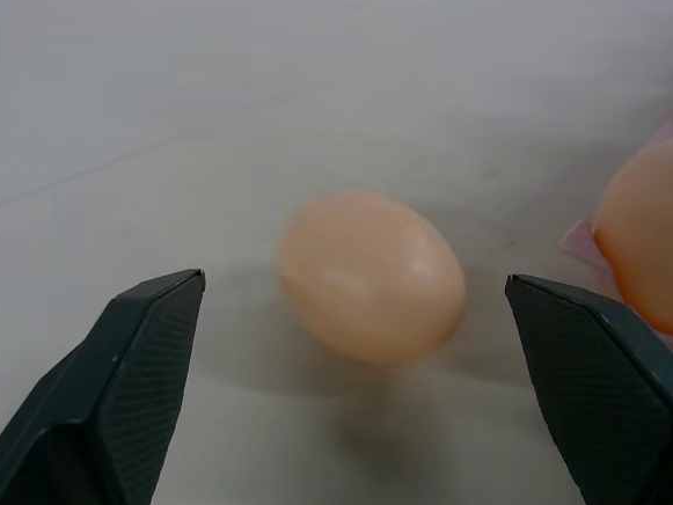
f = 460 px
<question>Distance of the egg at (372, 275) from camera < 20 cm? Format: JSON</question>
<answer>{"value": true}</answer>
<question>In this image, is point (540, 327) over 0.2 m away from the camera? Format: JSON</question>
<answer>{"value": false}</answer>
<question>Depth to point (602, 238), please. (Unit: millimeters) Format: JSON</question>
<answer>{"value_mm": 114}</answer>
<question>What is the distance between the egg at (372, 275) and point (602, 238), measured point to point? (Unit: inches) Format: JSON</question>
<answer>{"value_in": 2.3}</answer>
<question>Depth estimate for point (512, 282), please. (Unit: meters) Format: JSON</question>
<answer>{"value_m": 0.099}</answer>
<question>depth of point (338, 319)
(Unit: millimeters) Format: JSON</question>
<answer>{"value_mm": 107}</answer>
